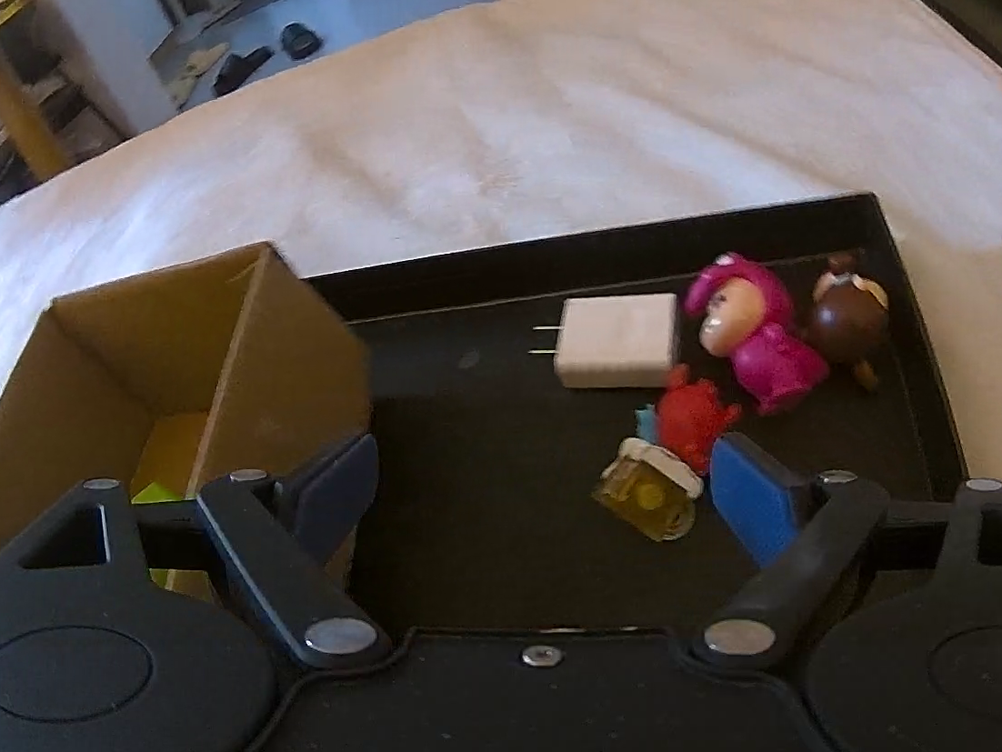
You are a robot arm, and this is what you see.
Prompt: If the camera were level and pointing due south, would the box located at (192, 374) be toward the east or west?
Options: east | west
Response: east

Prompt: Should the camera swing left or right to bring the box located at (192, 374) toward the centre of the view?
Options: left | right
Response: left

